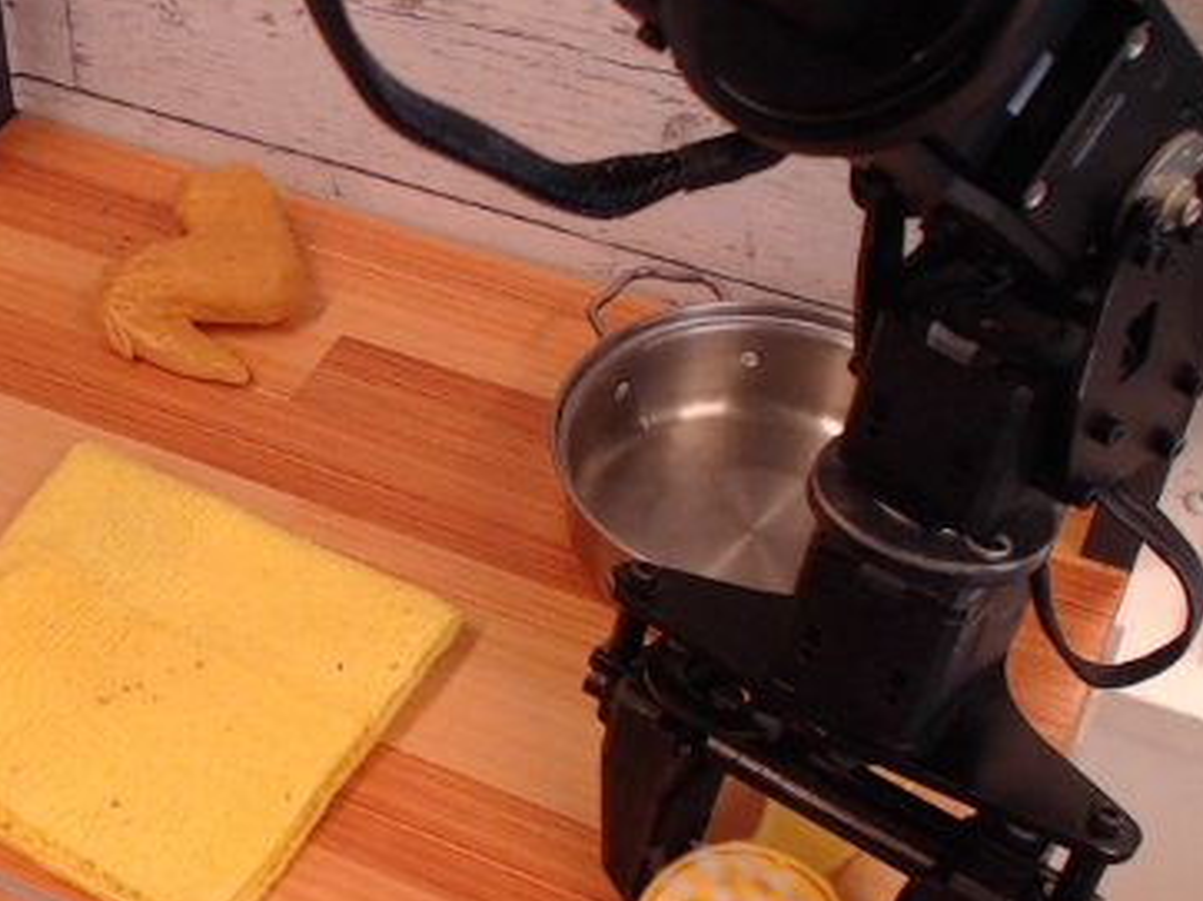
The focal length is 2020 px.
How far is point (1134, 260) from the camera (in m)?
0.286
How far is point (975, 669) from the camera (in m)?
0.364
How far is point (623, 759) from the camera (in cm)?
39.1
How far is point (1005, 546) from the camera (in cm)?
32.7
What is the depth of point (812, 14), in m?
0.214
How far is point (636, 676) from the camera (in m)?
0.385
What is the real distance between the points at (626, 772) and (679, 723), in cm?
1.7
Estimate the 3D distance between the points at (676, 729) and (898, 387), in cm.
8.7
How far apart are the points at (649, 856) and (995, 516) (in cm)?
11.0
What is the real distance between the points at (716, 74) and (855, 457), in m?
0.106
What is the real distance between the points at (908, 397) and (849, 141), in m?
0.094
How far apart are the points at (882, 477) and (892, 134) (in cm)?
10.0
